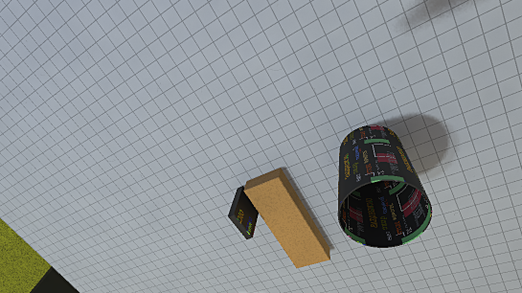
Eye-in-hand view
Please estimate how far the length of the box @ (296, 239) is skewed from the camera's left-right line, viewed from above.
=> Around 60 degrees
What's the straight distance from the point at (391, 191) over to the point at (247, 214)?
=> Around 14 cm
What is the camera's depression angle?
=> Around 61 degrees
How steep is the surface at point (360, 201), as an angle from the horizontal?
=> Around 87 degrees
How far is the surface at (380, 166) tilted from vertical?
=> Around 2 degrees
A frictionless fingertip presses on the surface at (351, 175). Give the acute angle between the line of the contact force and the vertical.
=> Around 88 degrees
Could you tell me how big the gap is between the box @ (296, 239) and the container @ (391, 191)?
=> Around 6 cm
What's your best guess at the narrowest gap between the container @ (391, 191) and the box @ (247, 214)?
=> Around 10 cm
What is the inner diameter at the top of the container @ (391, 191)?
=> Around 6 cm
